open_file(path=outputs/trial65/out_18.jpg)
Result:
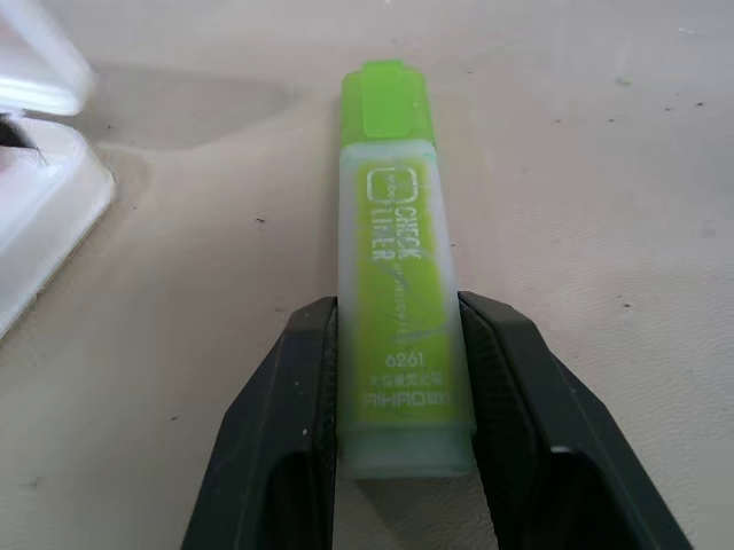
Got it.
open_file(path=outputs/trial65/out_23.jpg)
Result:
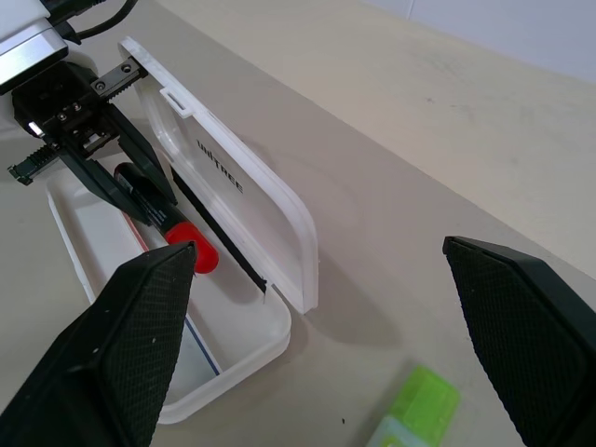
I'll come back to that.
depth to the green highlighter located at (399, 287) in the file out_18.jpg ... 9 centimetres.
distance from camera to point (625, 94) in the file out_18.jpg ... 15 centimetres.
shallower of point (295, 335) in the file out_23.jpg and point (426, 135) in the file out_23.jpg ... Point (295, 335) in the file out_23.jpg.
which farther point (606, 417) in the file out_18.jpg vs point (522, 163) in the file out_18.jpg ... Point (522, 163) in the file out_18.jpg.
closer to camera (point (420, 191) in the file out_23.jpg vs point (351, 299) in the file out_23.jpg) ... Point (351, 299) in the file out_23.jpg.
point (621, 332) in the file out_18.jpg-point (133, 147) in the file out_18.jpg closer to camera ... Point (621, 332) in the file out_18.jpg.
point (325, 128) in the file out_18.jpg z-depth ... 14 centimetres.
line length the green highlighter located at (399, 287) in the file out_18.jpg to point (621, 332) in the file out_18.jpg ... 5 centimetres.
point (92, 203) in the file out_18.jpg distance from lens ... 12 centimetres.
